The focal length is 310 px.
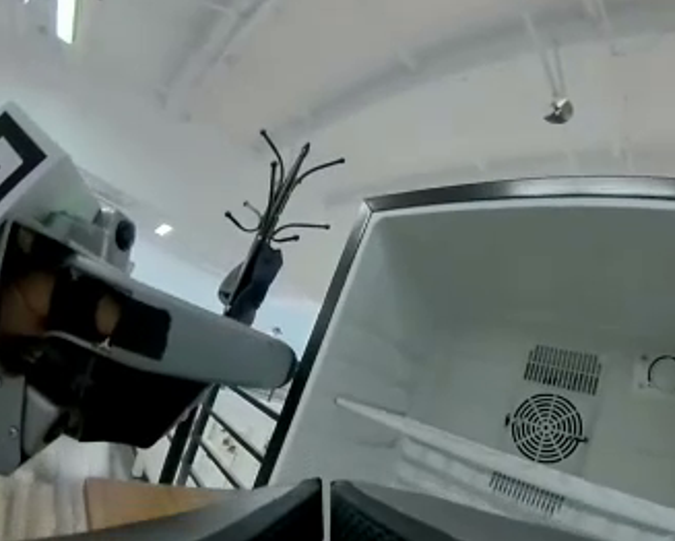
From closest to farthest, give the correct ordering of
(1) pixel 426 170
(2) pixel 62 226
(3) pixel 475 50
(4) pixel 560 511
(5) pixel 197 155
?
(2) pixel 62 226 → (4) pixel 560 511 → (3) pixel 475 50 → (1) pixel 426 170 → (5) pixel 197 155

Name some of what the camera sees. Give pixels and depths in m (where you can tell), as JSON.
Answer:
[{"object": "round fan grille", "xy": [545, 426], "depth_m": 0.320}, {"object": "coat stand", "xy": [273, 221]}, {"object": "shelf ledge", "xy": [529, 475]}]

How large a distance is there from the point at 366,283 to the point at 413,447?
0.836 feet

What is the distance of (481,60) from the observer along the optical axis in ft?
9.196

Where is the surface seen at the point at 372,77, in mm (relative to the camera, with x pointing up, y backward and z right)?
(2265, -3450, 416)

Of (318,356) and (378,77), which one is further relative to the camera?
(378,77)

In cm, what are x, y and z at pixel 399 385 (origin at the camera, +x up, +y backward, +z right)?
(-15.1, -39.3, 8.4)

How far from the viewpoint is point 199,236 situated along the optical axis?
570.9 cm

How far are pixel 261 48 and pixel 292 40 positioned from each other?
43.1 cm

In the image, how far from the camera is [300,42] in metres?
3.266

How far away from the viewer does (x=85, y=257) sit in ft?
0.327

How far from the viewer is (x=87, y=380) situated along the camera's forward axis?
0.120 metres

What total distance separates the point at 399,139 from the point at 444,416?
4.216 metres

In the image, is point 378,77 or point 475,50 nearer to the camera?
point 475,50

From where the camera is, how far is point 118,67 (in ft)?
12.477

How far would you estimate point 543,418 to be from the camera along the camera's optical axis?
1.072 ft

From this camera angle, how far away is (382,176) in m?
4.769

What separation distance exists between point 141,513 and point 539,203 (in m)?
0.609
